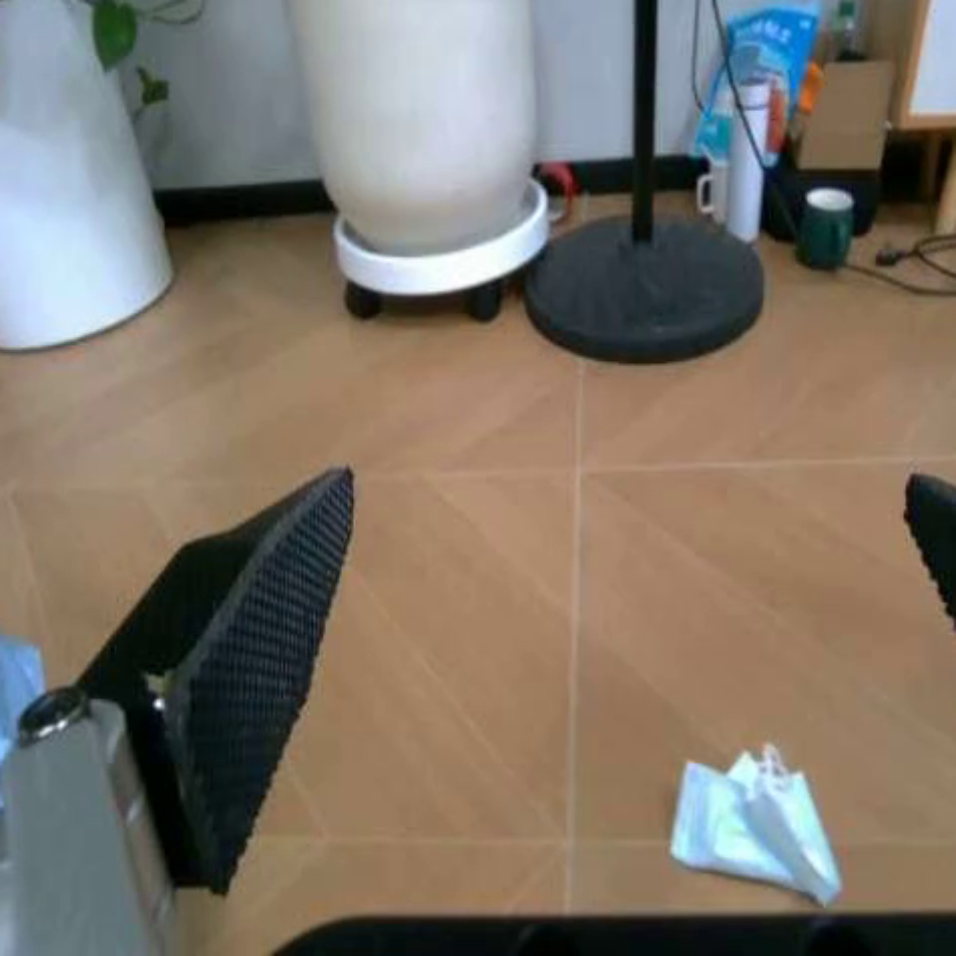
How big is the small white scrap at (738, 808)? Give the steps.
Actual span ≈ 11.2 cm
Opposite edges: (681, 791), (823, 833)
Span in pixels = √((823 - 681)² + (833 - 791)²) = 148 px
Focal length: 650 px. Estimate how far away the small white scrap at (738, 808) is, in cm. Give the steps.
Distance from the camera = focal length · actual span / span in pixels = 650 · 11.2 / 148 = 49.2 cm
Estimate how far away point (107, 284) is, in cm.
119.8
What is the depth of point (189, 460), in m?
0.93
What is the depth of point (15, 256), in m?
1.10
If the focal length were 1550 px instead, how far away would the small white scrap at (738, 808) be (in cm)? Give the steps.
Distance from the camera = focal length · actual span / span in pixels = 1550 · 11.2 / 148 = 117.3 cm
